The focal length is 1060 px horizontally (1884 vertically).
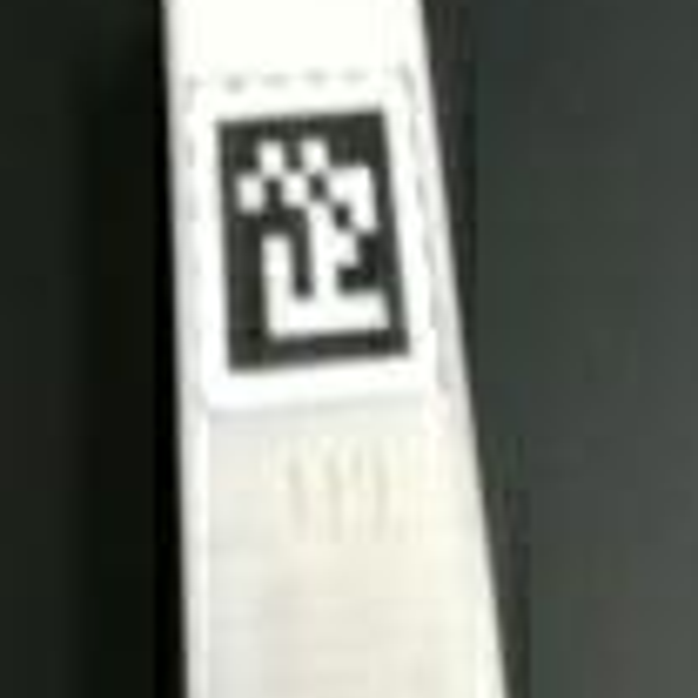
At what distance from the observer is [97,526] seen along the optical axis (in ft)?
0.454

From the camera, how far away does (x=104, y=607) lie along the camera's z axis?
0.135 metres

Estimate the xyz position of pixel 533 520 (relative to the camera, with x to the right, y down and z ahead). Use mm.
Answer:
(25, 13, 144)

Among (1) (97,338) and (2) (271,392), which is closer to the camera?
(2) (271,392)

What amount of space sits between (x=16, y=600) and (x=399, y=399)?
5.5 centimetres

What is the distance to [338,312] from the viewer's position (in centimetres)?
11.6

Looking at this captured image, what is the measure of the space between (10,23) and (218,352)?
7.2cm

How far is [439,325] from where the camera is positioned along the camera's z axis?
0.116 metres

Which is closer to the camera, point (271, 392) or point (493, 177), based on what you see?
point (271, 392)

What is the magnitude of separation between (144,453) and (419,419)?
0.154ft

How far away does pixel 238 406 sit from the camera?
111 millimetres

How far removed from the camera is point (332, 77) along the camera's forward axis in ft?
0.420

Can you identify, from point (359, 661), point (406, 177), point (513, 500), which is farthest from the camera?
point (513, 500)

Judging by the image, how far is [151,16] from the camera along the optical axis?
0.169 meters

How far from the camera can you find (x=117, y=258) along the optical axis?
0.153 m

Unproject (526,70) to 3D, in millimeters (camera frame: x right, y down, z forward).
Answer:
(28, -25, 171)

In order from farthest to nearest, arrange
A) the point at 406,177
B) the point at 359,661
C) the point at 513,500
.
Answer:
the point at 513,500 → the point at 406,177 → the point at 359,661

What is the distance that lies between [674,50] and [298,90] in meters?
0.076

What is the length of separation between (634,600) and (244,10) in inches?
2.62

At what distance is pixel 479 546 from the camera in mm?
107

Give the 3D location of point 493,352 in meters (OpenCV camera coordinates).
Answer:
(0.021, 0.000, 0.152)

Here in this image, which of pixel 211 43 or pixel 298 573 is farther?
pixel 211 43
